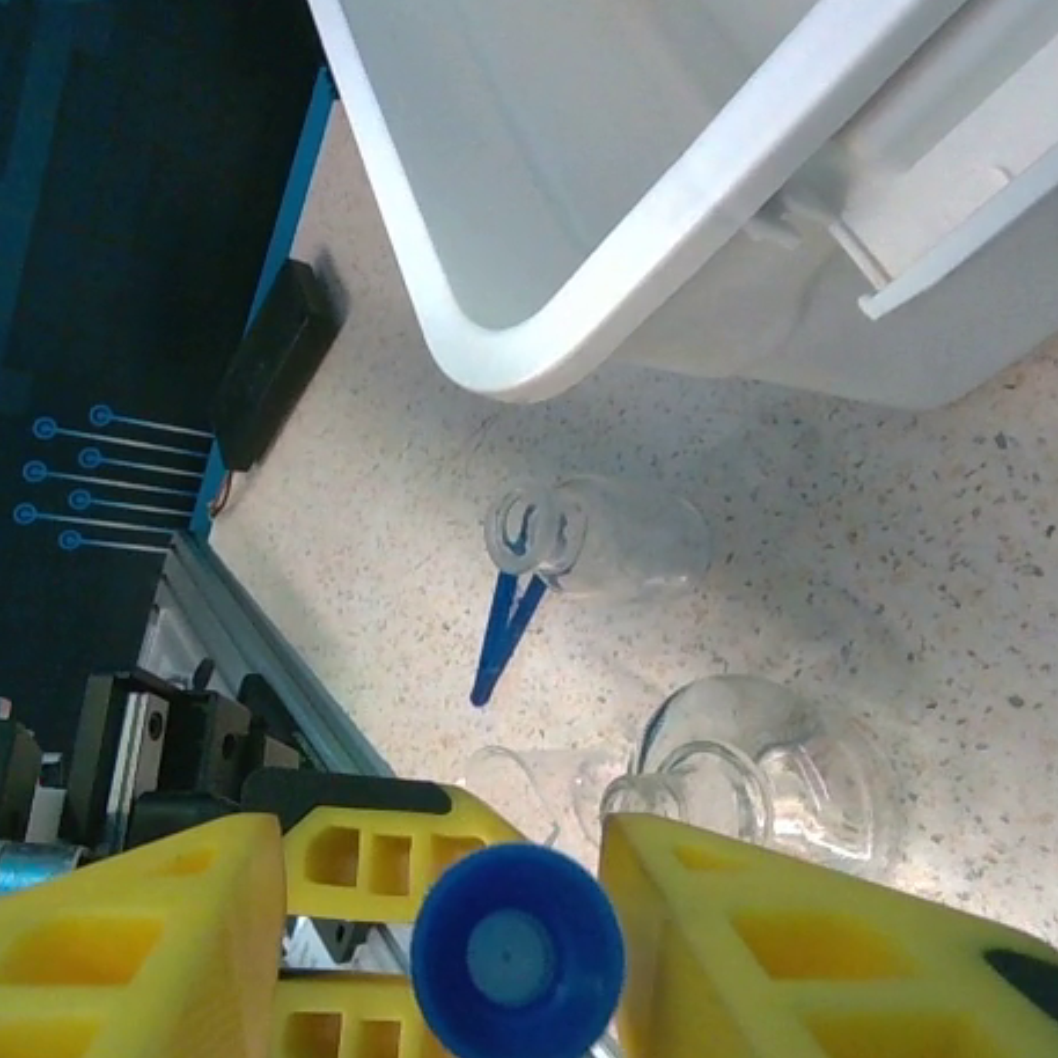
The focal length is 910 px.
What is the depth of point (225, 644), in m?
0.66
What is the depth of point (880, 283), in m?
0.15
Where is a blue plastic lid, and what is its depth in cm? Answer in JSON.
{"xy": [519, 945], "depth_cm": 6.8}
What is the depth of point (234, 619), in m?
0.66
